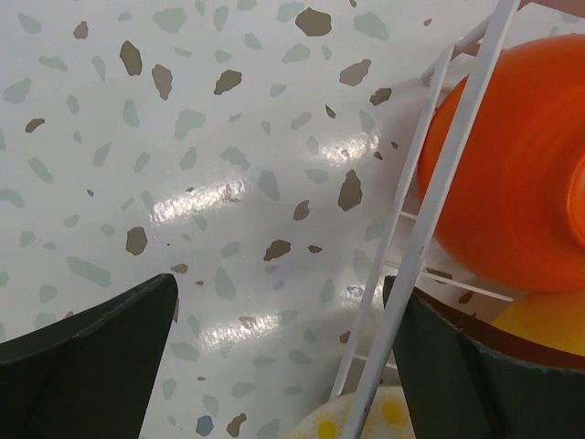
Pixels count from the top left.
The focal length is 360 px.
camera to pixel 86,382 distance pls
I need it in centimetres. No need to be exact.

8

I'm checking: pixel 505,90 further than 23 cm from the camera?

nope

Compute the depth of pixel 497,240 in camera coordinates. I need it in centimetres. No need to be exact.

14

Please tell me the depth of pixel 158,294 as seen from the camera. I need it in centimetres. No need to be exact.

13

